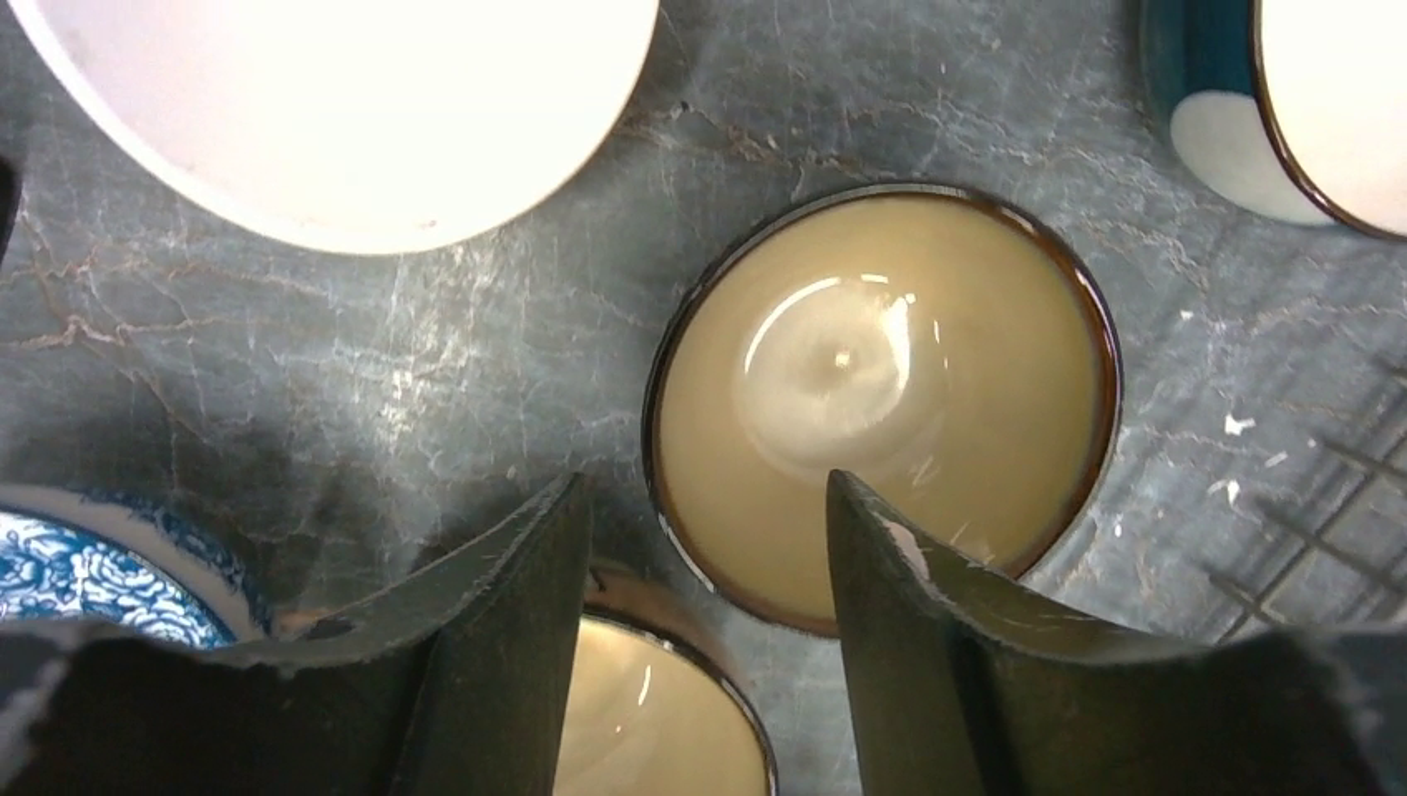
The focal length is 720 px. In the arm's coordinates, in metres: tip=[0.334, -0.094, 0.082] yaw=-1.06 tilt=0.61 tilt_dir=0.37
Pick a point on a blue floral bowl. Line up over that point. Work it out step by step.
Blue floral bowl: at (70, 554)
Spot straight below the gripper: (696, 450)
Offset right in the picture ≈ -0.179 m
Offset up in the picture ≈ -0.039 m
Picture right, in the arm's axes = (cos(yaw), sin(yaw)) = (cos(-1.06), sin(-1.06)) = (0.489, -0.872)
Picture up, in the arm's axes = (-sin(yaw), cos(yaw)) = (0.872, 0.489)
Move = offset right × picture right + offset up × picture up = -0.179 × (0.489, -0.872) + (-0.039) × (0.872, 0.489) = (-0.122, 0.137) m
Target = tip + move = (0.334, -0.094) + (-0.122, 0.137) = (0.212, 0.043) m
Length of the move = √((-0.122)² + 0.137²) = 0.183 m
Lined up before the move (within 0.02 m)? 0.183 ≥ 0.02, so no
